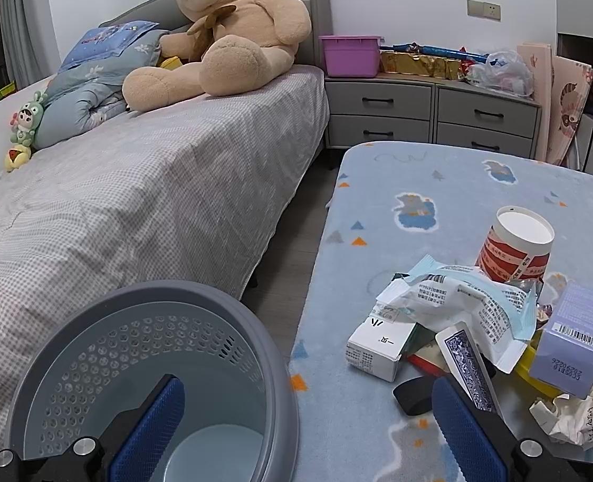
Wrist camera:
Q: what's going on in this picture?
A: it's a bedroom seen from between a robot's grippers, with a bed, an empty grey basket, and a blue cloth-covered surface holding a pile of small boxes, wrappers and a paper cup.
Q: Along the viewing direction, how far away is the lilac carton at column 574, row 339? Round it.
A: 0.12 m
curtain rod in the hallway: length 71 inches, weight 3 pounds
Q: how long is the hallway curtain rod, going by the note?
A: the note says it's 71 inches long.
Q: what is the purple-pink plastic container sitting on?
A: it's sitting on top of the grey drawers at the back of the room.
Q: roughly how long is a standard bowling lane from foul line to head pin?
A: about 60 feet
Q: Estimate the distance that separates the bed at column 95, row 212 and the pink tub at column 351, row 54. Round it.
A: 1.16 m
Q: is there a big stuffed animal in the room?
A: yes, there's a large tan plush toy sitting on the bed.
